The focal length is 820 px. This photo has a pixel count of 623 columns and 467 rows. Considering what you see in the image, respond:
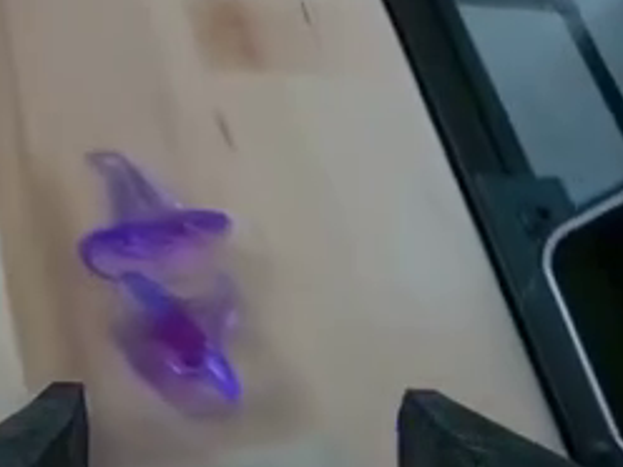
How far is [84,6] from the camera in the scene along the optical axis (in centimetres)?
14.4

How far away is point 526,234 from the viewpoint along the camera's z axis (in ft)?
0.55

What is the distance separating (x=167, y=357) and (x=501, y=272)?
0.239ft

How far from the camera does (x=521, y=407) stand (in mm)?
150

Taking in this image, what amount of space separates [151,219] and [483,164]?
76 mm

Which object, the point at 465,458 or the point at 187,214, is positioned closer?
the point at 465,458

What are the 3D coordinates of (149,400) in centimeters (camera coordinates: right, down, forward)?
(-2.4, 2.4, 11.5)

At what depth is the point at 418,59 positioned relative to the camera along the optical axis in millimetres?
182

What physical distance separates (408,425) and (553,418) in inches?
2.12

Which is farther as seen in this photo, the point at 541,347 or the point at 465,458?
the point at 541,347

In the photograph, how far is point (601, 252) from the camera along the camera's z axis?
14.0 centimetres

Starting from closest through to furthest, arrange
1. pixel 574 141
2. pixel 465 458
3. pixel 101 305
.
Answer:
1. pixel 465 458
2. pixel 101 305
3. pixel 574 141

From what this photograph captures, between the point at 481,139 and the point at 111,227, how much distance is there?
0.286ft

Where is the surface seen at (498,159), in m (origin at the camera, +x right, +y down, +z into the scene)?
(0.038, -0.015, 0.179)

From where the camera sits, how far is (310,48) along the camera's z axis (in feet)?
0.55

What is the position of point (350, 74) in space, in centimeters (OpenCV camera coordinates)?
(0.7, -3.2, 17.1)

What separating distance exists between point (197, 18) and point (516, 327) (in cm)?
8.4

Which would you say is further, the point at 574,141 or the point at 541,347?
the point at 574,141

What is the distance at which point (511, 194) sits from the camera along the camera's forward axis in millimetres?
173

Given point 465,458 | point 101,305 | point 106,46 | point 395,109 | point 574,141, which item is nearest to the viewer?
point 465,458

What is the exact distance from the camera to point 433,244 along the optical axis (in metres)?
0.16

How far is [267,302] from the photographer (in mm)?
134

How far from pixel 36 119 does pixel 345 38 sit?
7.3cm
